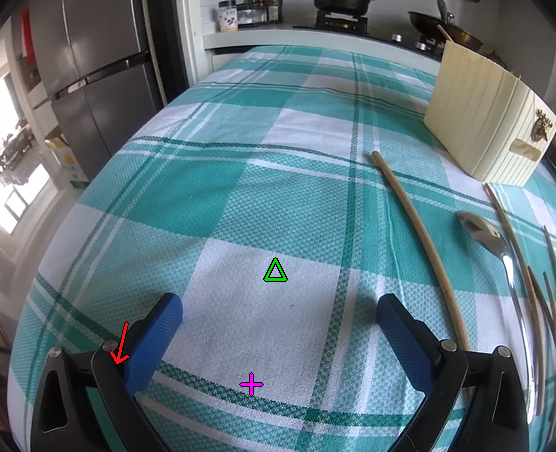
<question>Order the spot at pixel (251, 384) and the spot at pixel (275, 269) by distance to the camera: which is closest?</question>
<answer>the spot at pixel (251, 384)</answer>
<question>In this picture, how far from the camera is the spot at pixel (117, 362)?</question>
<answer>around 5.4 centimetres</answer>
